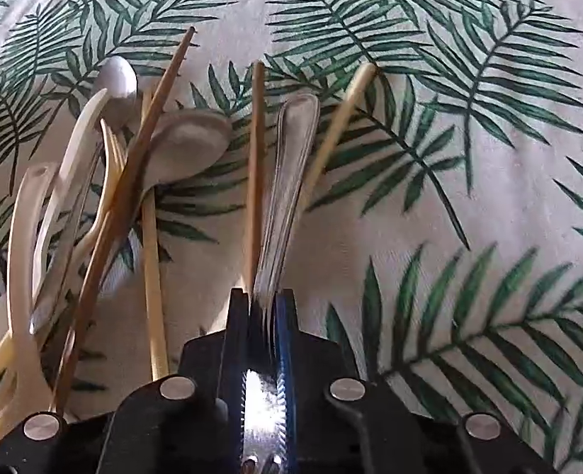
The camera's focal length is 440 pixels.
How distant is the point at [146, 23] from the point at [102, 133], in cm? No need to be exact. The distance is about 9 cm.
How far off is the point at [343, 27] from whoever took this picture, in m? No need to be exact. 0.21 m or so.
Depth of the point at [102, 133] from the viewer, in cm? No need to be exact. 18 cm or so.
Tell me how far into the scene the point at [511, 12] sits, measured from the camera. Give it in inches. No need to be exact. Depth: 8 in.
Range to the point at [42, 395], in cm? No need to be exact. It's 13 cm away.
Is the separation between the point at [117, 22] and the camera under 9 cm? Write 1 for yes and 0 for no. 0
